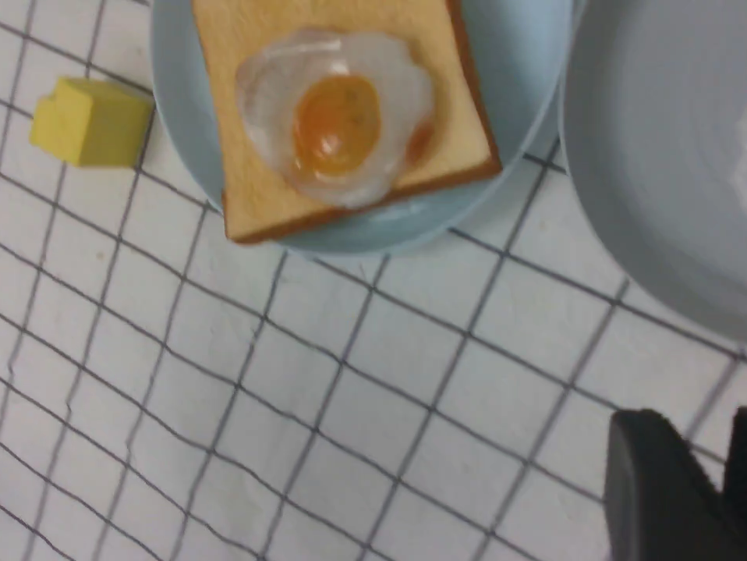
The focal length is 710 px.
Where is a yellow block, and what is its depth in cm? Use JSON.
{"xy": [92, 117], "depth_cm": 32.3}
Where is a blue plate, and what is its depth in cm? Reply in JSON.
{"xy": [518, 27], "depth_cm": 26.4}
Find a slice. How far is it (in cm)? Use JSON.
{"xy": [241, 23], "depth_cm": 29.3}
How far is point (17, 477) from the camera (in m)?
0.43
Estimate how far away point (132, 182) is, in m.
0.36
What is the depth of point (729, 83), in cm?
23.9
